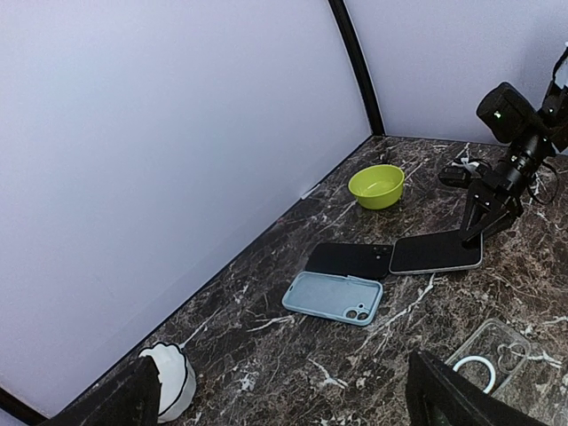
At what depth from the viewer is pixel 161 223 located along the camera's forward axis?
1.811 feet

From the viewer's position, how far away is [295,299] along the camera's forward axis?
47.6 centimetres

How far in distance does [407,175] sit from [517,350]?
1.464 ft

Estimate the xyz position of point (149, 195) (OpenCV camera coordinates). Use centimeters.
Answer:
(-23.5, -3.3, 52.8)

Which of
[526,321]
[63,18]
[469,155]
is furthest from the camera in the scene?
[469,155]

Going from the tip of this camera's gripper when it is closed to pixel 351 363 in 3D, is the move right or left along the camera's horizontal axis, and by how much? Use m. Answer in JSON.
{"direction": "right", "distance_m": 0.093}

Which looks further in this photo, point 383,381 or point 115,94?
point 115,94

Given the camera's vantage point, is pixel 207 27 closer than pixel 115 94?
No

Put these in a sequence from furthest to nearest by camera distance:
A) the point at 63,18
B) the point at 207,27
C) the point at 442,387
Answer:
1. the point at 207,27
2. the point at 63,18
3. the point at 442,387

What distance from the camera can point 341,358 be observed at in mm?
363

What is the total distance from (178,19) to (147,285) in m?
0.523

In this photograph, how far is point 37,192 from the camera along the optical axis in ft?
1.306

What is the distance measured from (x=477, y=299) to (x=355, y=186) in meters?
0.333

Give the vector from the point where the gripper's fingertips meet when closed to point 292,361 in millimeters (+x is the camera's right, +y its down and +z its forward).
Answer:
(19, 151, 296)

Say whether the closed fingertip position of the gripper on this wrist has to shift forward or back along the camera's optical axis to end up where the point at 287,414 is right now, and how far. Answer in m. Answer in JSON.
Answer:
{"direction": "forward", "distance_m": 0.231}

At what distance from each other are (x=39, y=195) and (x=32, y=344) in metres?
0.288

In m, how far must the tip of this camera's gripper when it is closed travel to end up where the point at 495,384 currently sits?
0.317

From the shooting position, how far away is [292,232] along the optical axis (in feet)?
2.071

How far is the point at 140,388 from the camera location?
7.8 cm

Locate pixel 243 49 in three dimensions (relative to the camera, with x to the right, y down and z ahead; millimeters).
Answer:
(-71, -352, 585)

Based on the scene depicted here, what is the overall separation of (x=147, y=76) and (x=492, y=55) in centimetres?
73.8

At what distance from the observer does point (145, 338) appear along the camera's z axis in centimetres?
55.4

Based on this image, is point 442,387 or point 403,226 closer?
point 442,387

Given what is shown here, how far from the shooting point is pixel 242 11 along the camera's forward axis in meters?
0.561

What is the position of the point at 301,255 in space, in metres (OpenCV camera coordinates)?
(0.046, 0.077, 0.563)

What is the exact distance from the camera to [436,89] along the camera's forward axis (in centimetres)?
68.7

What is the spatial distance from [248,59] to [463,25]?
0.511 meters
